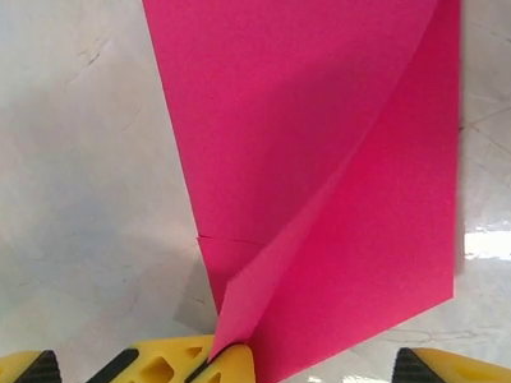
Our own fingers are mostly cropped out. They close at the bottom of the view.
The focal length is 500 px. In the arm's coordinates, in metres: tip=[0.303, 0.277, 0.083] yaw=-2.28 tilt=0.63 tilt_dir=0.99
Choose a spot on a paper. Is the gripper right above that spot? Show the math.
Paper: pixel (304, 30)
Where the gripper would land: (369, 205)
Error right in the picture ≈ -0.024 m
Error up in the picture ≈ 0.045 m
Picture right, in the arm's axes = (cos(yaw), sin(yaw)) = (cos(-2.28), sin(-2.28)) = (-0.651, -0.759)
Picture up, in the arm's axes = (-sin(yaw), cos(yaw)) = (0.759, -0.651)
Move = error right × picture right + error up × picture up = -0.024 × (-0.651, -0.759) + 0.045 × (0.759, -0.651) = (0.050, -0.011) m
New position = tip + move = (0.303, 0.277) + (0.050, -0.011) = (0.353, 0.266) m
Length of the move = √(0.050² + (-0.011)²) = 0.051 m
Lined up (within 0.02 m)? 0.051 ≥ 0.02, so no
